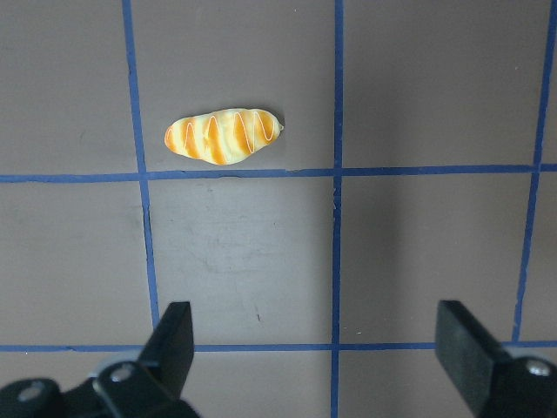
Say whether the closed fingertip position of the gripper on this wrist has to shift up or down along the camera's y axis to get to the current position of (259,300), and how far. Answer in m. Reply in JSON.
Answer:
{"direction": "down", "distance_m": 0.083}

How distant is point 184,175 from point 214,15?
0.613ft

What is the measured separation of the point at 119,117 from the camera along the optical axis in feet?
1.588

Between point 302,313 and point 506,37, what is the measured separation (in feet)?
1.347

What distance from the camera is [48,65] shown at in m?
0.471

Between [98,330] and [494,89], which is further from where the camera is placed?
[98,330]

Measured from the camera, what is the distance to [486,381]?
4.33 inches

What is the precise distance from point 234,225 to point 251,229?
2.3cm

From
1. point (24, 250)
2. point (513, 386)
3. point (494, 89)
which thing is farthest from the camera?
point (24, 250)

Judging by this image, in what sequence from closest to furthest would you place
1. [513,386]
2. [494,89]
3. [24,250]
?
[513,386], [494,89], [24,250]

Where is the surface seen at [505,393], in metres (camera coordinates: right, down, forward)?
(0.045, 0.038, 0.082)

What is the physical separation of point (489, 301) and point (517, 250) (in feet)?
0.248

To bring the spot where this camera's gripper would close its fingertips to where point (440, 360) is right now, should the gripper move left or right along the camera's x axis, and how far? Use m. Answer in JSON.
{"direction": "right", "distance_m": 0.043}

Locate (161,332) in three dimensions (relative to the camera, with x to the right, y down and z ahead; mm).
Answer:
(-36, 36, 118)

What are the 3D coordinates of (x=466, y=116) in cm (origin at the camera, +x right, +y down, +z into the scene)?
(21.3, -10.7, 47.7)

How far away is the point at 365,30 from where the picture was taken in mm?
458

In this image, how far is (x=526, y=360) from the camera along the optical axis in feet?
0.338

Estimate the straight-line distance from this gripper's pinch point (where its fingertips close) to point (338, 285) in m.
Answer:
0.379

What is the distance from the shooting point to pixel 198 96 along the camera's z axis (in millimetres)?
477

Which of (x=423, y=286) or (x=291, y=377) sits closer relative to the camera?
(x=423, y=286)

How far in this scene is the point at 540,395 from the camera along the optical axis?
0.289 ft

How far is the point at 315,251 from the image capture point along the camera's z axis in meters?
0.519

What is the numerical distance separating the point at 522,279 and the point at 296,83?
1.244 feet

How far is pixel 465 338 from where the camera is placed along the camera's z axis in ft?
0.401

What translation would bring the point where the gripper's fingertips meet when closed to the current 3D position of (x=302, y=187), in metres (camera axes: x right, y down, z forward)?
(0.009, -0.063, 0.341)

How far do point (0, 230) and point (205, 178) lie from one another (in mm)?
275
